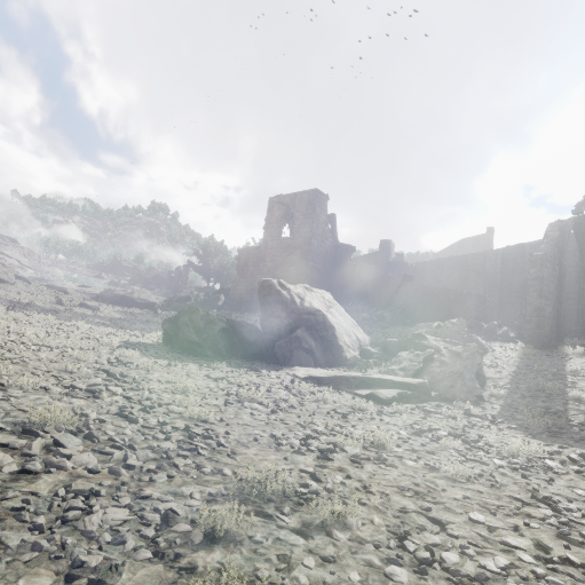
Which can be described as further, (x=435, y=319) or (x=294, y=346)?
(x=435, y=319)

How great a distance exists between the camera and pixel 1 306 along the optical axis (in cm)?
1562

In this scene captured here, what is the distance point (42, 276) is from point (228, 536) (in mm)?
64730

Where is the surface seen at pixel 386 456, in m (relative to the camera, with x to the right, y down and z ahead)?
(1.14, 1.96, 4.30)

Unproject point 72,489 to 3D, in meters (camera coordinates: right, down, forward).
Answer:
(-1.44, 1.30, 2.55)

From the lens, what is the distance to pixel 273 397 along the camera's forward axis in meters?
7.58

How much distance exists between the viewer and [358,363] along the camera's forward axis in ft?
46.7

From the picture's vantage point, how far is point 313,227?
105 ft

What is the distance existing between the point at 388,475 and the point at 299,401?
3952mm

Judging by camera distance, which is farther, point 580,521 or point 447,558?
point 580,521

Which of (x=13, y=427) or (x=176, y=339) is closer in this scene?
(x=13, y=427)

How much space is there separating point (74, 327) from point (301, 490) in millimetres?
13868

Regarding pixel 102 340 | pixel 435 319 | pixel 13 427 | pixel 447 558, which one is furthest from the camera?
pixel 435 319

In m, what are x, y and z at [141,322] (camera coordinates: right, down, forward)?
(-10.07, 2.03, 25.67)

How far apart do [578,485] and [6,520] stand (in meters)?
5.11

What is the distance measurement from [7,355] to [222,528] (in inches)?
252

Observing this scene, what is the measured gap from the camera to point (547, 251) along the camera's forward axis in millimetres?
14233

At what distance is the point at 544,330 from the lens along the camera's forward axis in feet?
45.3

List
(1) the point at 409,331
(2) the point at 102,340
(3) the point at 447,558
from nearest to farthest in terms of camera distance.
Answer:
(3) the point at 447,558, (2) the point at 102,340, (1) the point at 409,331

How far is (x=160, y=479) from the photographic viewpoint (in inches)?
113

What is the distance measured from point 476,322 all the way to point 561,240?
519cm

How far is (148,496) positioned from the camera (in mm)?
2566

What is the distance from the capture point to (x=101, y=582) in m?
1.71
